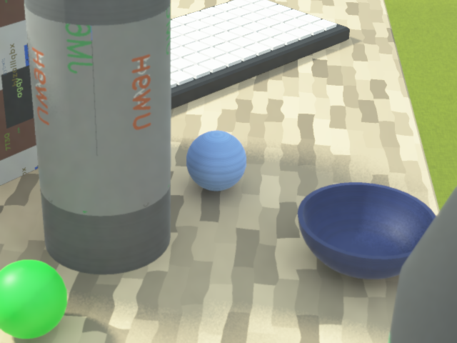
[request] Depth to the bowl at pixel <363, 228>, please. Answer in centimetres.
[reply] 53.4 cm or so.
[request] Depth to the spot at pixel <85, 146>, please. Answer in centimetres.
[reply] 45.2 cm or so.
[request] Depth to the ball at pixel <216, 160>, please. Answer in centimetres.
[reply] 55.3 cm or so.
[request] Depth to the spot at pixel <430, 291>, please. Answer in centimetres.
[reply] 24.9 cm or so.
